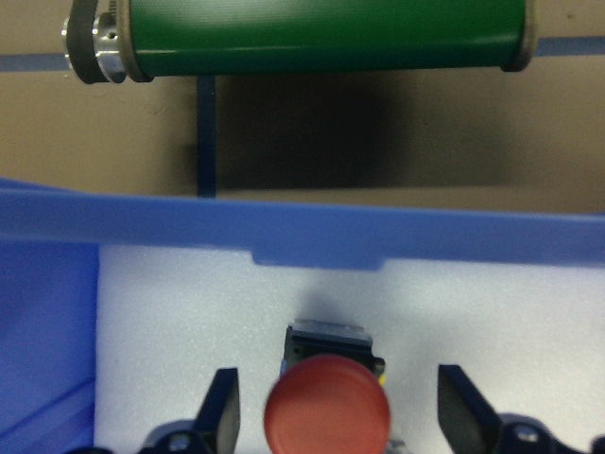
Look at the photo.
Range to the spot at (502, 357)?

20.6 centimetres

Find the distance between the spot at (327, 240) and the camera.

9.7 centimetres

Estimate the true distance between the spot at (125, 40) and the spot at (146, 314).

12.4 centimetres

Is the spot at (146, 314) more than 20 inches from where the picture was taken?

No

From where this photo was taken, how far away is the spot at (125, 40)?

17.2 centimetres

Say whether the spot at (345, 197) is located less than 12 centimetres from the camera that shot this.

No

